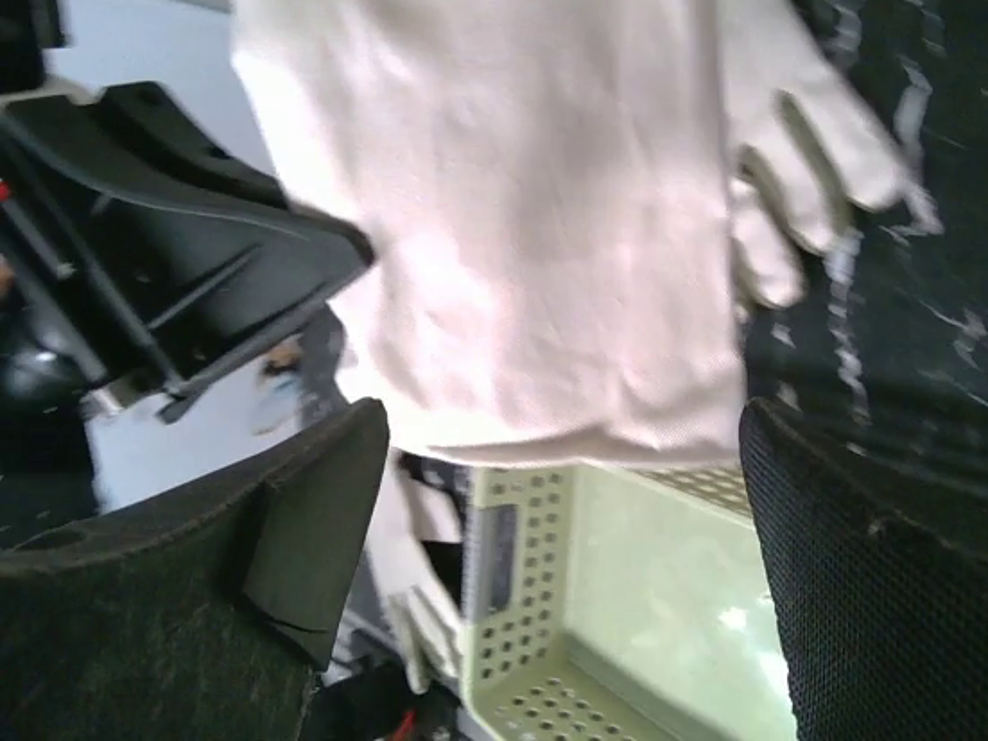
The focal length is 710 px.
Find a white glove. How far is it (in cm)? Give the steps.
Pixel: (424, 616)
Endpoints: (411, 479), (415, 691)
Apparent span = √((415 − 411)² + (691 − 479)²) = 212 px
Actual span ≈ 19.3 cm
Distance = focal length × actual span ÷ apparent span = 710 × 19.3 ÷ 212 = 64.6 cm
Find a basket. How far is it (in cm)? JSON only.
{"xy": [623, 623], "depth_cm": 47.8}
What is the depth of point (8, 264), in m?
0.214
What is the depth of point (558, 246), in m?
0.200
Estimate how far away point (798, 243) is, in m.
0.372
